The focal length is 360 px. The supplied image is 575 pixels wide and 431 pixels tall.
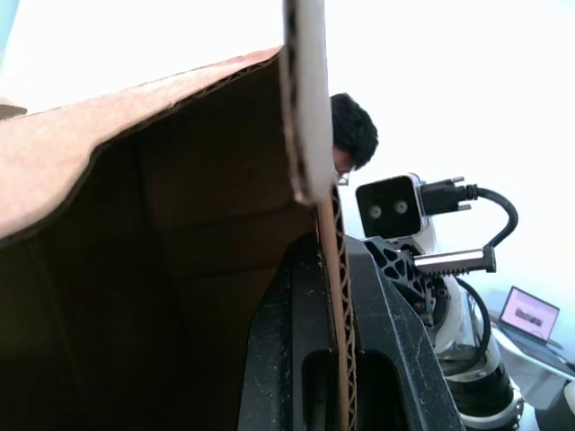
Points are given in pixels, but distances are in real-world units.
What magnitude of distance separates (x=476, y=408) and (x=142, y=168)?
329mm

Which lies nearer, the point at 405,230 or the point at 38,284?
the point at 38,284

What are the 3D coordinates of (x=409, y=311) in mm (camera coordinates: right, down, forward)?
(22, 18, 64)

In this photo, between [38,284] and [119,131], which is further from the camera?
[38,284]

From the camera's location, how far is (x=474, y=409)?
30.0cm

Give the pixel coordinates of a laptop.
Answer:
[529,314]

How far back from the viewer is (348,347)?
61 mm

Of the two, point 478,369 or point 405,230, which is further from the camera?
point 478,369

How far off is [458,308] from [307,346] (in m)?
0.246

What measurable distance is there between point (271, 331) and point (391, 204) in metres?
0.170

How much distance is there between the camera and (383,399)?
0.202 ft

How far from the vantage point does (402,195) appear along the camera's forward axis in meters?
0.210

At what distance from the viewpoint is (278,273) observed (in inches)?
2.76

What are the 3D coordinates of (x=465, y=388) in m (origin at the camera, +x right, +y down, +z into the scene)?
(0.152, 0.149, 0.295)

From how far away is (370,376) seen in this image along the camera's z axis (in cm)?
6.3

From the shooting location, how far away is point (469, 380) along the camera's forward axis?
292 mm

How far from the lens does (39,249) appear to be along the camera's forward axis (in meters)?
0.107
